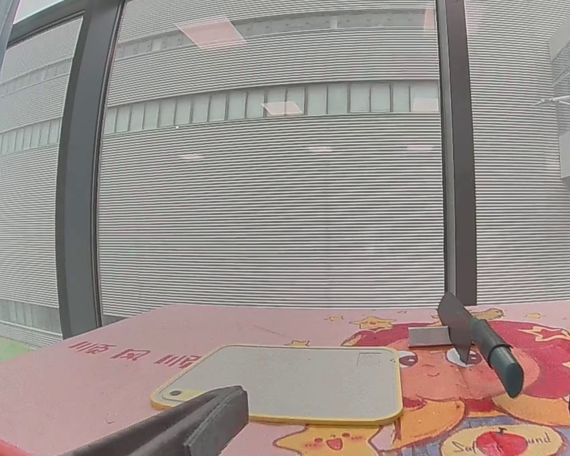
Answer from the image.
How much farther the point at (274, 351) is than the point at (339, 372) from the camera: 92 millimeters.
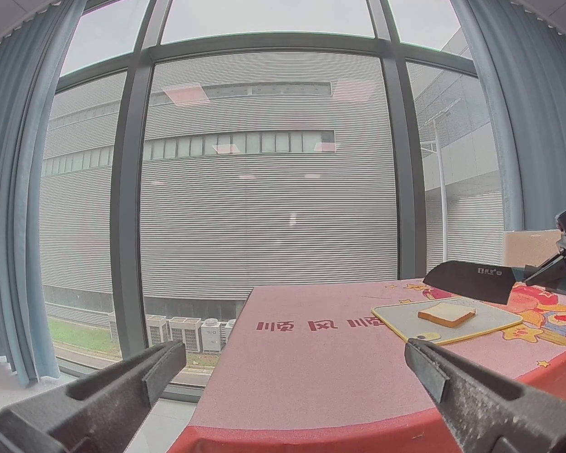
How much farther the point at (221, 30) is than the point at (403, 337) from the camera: 877 millimeters.
